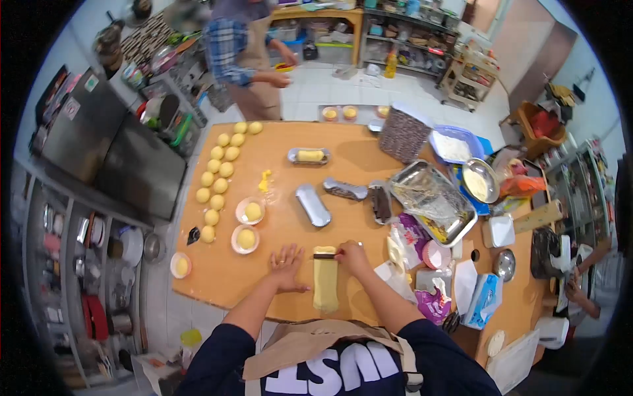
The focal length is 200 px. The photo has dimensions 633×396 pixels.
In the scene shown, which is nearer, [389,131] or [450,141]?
[389,131]

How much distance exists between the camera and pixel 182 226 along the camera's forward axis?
0.638 meters

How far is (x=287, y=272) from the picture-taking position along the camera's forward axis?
553 mm

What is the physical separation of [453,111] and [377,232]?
199.7cm

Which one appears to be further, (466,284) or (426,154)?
(426,154)

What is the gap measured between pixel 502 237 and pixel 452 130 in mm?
465

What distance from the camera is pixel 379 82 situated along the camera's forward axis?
5.833 feet

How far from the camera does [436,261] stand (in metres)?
0.528

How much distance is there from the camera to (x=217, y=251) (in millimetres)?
598

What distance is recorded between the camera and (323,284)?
0.566 m

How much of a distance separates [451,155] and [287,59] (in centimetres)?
93.8

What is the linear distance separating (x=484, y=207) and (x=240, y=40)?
1088mm

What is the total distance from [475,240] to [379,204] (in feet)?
1.291

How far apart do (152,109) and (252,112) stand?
1149 millimetres

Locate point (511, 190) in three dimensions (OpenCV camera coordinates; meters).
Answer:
(0.700, -0.054, 0.497)

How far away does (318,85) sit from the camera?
1.773 m

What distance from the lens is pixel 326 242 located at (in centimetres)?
61.3

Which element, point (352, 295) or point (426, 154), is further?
point (426, 154)

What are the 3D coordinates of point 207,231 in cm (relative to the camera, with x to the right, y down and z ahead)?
(-39.4, 8.9, 61.8)

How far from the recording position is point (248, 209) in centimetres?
63.3

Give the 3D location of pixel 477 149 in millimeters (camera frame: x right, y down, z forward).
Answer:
(654, -234, 642)
